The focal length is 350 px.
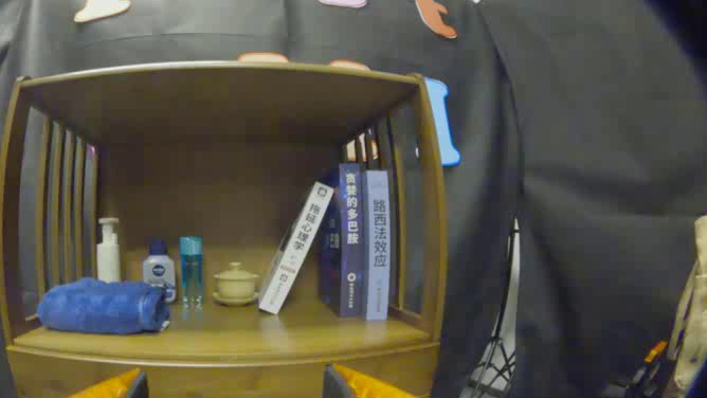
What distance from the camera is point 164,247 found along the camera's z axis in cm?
54.5

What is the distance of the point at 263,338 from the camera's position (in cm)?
38.2

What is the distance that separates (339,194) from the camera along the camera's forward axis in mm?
538

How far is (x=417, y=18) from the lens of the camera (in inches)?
41.50

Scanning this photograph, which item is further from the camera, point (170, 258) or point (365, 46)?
point (365, 46)

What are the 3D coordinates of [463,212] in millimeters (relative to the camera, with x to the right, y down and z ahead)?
(316, 33, 954)

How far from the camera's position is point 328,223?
0.601 metres

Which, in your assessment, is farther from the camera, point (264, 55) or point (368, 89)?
point (264, 55)

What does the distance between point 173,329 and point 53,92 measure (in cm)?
41.3

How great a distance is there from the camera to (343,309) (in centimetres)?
50.7

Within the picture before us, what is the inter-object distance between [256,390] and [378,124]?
0.508 metres

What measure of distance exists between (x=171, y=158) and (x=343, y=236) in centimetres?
39.8

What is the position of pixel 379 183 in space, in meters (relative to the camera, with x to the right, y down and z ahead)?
(0.040, -0.027, 0.521)

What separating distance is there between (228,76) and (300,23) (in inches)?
24.40

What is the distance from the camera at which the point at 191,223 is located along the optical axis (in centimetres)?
62.6

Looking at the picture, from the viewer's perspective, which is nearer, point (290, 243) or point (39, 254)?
point (39, 254)

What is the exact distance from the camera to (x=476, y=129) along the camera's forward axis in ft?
3.387
